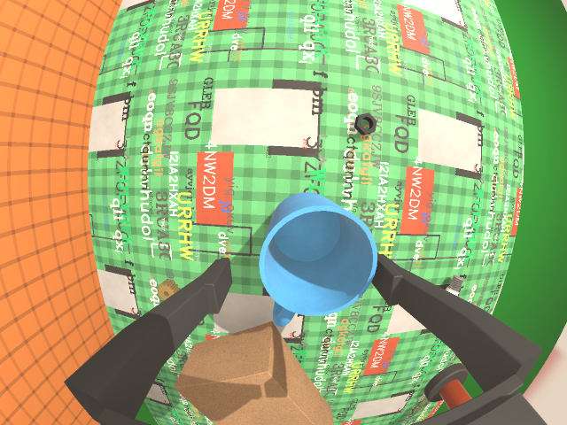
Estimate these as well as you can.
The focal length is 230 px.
1. If you stretched a string from the mug at <315, 258> straight to the nut at <368, 119>, how long would it be in mm?
148 mm
2. How much farther away does the mug at <315, 258> sit than the box at <252, 382> in mm?
59 mm
3. Judging from the image, how far is the gear at <167, 289> from the box at <252, 382> in mm?
134 mm
4. Give me the range from the camera to the nut at <368, 119>. (in mm)
206 mm
5. For the log: distance between point <352, 308> and point <59, 215> in mm?
591 mm
6. nearer the camera? point <352, 308> or point <415, 401>
Point <352, 308>
7. Which is farther away in this picture, point <59, 215> or point <447, 125>?
Point <59, 215>
